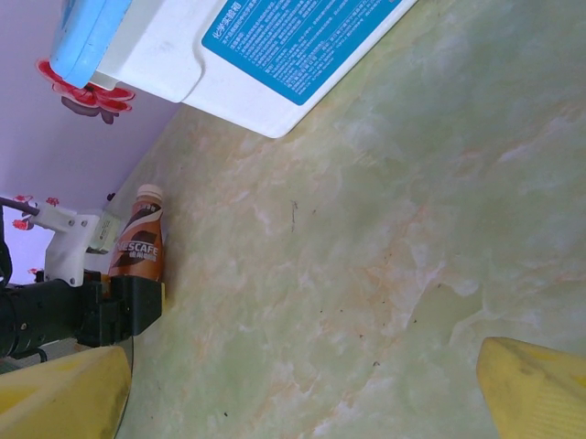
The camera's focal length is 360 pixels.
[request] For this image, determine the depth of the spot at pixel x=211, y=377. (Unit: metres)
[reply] I'd estimate 0.33 metres.
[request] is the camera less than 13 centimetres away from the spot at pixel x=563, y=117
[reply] No
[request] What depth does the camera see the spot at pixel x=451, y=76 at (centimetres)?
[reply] 23 centimetres from the camera.
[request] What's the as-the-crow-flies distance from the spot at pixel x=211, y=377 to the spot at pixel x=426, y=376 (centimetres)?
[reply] About 21 centimetres, straight-line.
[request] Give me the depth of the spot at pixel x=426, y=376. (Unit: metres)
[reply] It's roughly 0.20 metres from the lens.
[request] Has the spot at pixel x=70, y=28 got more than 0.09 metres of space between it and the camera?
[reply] Yes
